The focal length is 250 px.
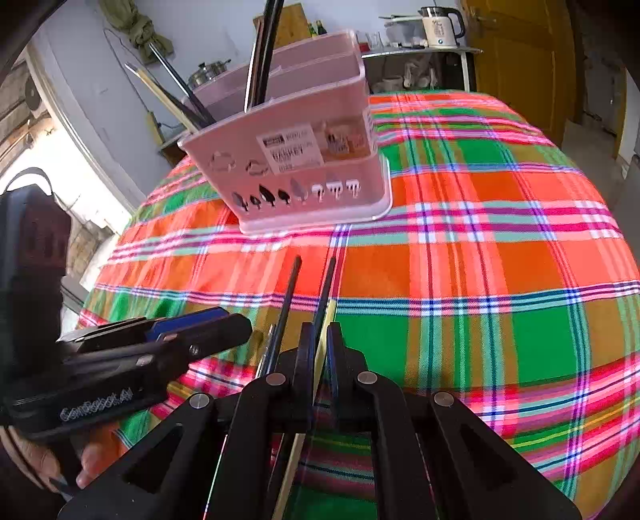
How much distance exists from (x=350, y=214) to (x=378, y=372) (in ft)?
0.40

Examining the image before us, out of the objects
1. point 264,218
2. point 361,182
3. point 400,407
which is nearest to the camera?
point 400,407

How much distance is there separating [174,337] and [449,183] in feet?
0.74

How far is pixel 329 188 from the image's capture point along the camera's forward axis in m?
0.18

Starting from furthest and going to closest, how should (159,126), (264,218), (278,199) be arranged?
(159,126) > (264,218) > (278,199)

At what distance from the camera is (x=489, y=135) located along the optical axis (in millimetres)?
194

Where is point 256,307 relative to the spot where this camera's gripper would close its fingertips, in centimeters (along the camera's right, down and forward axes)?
(-4.6, -0.8, 4.4)

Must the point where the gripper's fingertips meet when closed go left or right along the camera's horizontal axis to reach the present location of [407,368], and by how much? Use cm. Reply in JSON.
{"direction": "right", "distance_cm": 4.7}

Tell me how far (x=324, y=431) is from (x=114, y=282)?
1.206ft

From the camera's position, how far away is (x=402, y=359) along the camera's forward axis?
0.400ft

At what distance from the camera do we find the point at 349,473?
3.68 inches

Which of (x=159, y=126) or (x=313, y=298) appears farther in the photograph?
(x=159, y=126)

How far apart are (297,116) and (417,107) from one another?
0.28 metres

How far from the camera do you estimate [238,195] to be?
0.20 metres

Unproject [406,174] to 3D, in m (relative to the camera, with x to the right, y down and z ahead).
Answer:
(0.082, -0.087, 0.205)

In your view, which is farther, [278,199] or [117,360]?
[278,199]

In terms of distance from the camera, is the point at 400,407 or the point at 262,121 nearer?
the point at 400,407

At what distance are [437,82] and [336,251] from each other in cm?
158.9

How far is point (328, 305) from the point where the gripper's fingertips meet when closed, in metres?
0.03

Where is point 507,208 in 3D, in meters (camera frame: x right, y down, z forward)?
(0.147, -0.047, 0.146)

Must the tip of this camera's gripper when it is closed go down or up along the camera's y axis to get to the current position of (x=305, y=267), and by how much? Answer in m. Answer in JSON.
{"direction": "up", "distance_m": 0.038}

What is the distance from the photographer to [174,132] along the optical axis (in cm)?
116.9

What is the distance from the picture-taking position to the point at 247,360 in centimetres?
15.1

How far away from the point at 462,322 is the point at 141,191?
1.50 m

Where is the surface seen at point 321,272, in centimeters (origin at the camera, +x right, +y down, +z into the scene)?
(0.3, 0.2, 17.3)

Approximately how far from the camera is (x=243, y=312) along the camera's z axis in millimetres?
175

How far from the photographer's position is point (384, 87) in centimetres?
113.2
